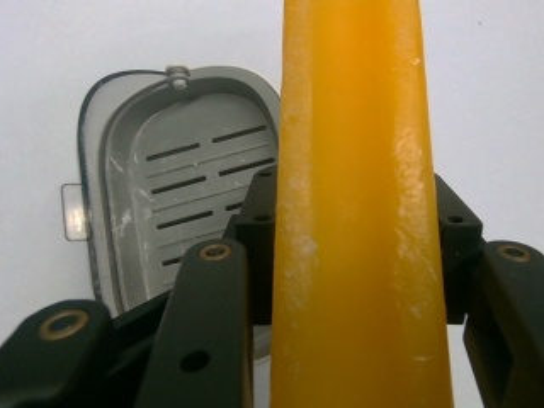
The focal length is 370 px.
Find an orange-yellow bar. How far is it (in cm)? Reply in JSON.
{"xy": [357, 320], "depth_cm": 6.9}
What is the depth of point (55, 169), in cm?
17.8
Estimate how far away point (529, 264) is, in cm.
7.3
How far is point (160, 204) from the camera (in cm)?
16.4
